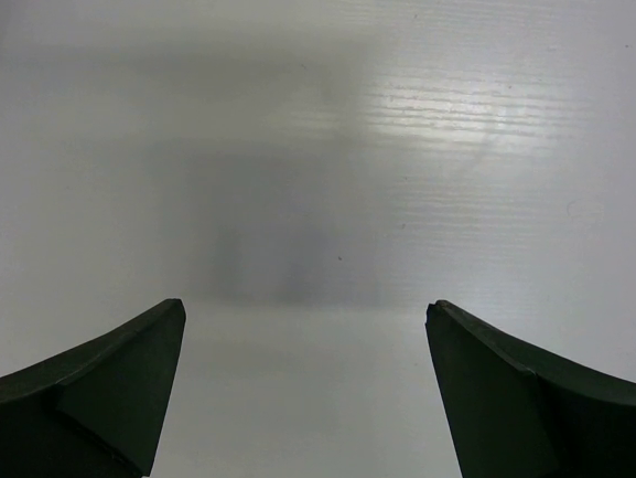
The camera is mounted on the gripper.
Depth to pixel (x=527, y=24), please. Give it in centimetres. Answer in JSON.
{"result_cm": 21.4}

I'd like the distance from the camera to pixel (x=115, y=468). Give it in centimetres. Answer in JSON.
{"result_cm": 9.5}

Depth estimate for pixel (x=455, y=66), please. Give it in centimetres. Answer in JSON.
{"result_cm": 22.1}

Need the closer of pixel (x=497, y=85) and pixel (x=222, y=378) to the camera. Answer in JSON.
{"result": "pixel (x=497, y=85)"}

